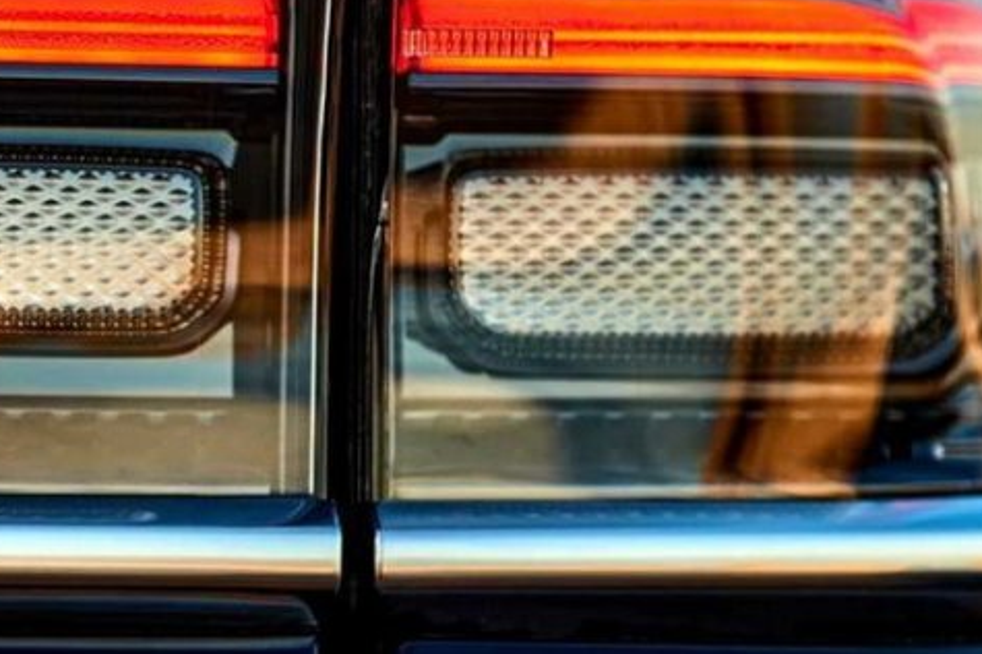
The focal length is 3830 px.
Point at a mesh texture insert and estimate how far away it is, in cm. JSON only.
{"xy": [697, 255], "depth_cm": 93.3}
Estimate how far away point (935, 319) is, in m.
0.93
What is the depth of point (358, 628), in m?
0.93
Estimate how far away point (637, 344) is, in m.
0.94
